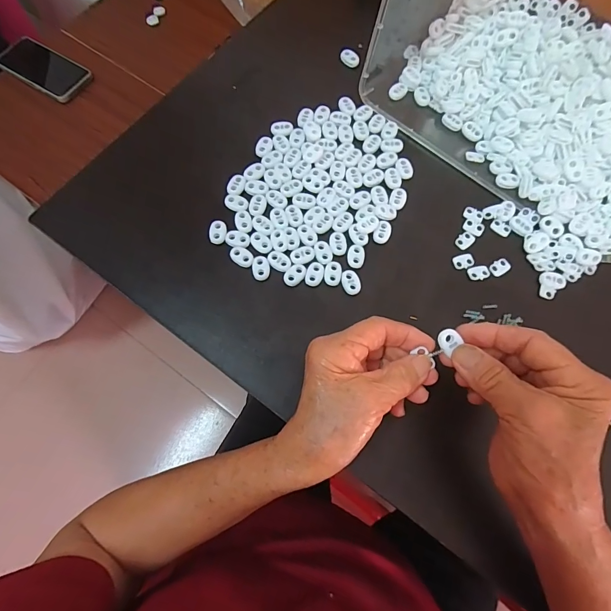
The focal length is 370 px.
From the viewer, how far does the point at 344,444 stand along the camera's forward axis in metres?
0.219

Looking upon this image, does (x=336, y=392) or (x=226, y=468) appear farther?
(x=226, y=468)

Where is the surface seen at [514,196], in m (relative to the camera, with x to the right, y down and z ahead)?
(0.202, -0.105, 0.355)

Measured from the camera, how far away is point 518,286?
1.093 ft

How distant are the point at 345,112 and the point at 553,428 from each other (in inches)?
13.24

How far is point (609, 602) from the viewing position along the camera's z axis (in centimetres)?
18.9

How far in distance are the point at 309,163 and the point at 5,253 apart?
2.201 ft

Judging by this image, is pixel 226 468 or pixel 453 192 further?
pixel 453 192

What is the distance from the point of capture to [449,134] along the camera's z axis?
37.7cm

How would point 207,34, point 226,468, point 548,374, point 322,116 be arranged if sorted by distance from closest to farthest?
point 548,374 → point 226,468 → point 322,116 → point 207,34

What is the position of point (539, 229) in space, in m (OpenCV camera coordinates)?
(0.219, -0.071, 0.344)

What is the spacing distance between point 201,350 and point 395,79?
34.1 centimetres

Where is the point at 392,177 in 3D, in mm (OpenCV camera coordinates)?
(85, -125, 359)

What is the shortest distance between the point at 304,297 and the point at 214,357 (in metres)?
0.092

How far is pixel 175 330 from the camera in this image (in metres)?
0.311

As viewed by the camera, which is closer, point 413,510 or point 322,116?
point 413,510

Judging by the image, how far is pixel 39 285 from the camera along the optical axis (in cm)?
81.3

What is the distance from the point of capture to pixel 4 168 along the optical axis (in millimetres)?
592

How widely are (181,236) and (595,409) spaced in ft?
1.125

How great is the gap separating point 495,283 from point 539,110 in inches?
7.09

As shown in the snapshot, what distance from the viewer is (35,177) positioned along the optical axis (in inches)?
23.37

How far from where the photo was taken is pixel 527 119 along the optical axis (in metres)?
0.359

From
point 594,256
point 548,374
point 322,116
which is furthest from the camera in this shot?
point 322,116
